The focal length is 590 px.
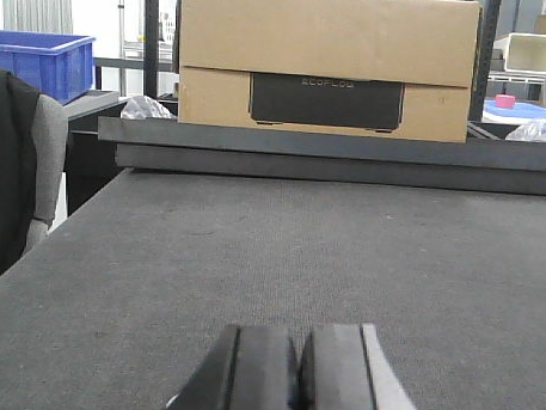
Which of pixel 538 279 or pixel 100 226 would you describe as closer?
pixel 538 279

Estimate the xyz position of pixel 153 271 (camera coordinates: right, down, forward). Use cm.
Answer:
(-11.5, 6.4, 57.5)

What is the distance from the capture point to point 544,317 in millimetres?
523

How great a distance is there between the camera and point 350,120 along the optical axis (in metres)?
0.937

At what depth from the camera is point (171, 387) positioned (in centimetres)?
40.1

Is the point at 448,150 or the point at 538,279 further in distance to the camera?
the point at 448,150

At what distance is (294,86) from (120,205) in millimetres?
328

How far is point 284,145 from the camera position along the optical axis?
2.984 feet

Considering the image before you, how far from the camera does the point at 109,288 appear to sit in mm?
540

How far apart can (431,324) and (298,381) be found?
43.0cm

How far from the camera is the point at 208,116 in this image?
0.936 metres

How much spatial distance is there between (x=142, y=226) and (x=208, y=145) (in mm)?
243

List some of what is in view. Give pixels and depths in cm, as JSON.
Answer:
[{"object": "blue crate", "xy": [17, 55], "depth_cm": 153.7}, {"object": "seat", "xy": [47, 160], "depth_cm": 113.9}, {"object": "large cardboard box", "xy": [326, 55], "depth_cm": 91.3}, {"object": "belt", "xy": [398, 246], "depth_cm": 67.4}]

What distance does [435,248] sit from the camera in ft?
2.217

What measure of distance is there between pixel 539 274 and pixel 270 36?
523 mm

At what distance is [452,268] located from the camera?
0.621 meters

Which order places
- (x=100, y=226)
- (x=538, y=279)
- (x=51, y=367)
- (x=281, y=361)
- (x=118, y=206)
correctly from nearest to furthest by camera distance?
1. (x=281, y=361)
2. (x=51, y=367)
3. (x=538, y=279)
4. (x=100, y=226)
5. (x=118, y=206)

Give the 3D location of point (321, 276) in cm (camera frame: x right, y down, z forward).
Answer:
(4.8, 7.1, 58.3)
